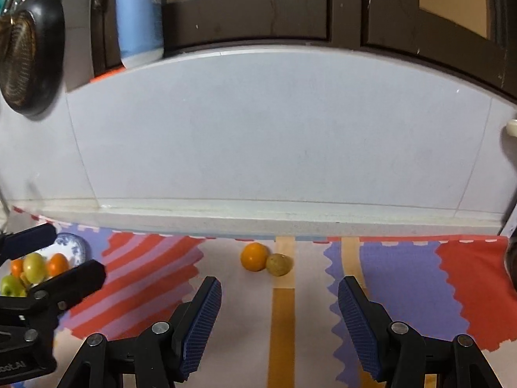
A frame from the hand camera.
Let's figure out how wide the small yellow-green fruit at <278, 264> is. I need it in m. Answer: 0.033
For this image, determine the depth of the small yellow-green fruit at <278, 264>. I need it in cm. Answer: 27.8
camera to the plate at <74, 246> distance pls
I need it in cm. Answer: 29.7
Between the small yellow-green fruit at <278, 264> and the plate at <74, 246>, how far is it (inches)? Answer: 13.7
